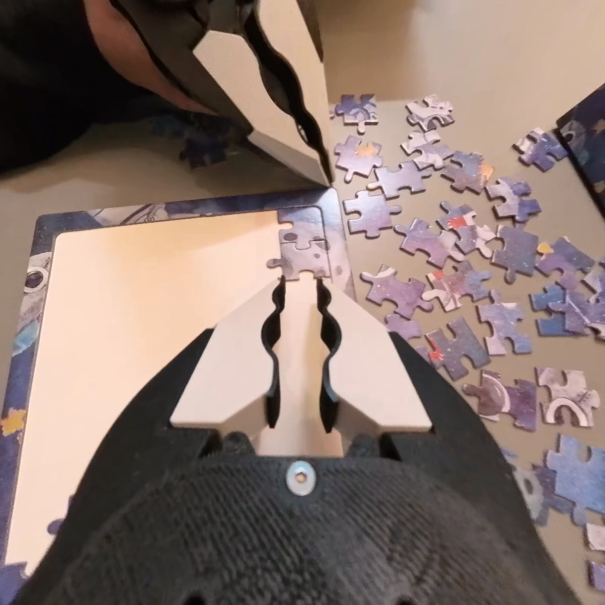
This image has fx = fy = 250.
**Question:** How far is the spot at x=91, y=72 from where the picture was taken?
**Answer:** About 172 mm

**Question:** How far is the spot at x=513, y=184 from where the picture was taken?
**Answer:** About 187 mm

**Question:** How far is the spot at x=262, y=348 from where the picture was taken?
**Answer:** About 85 mm

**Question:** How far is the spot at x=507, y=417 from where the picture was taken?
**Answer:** About 148 mm

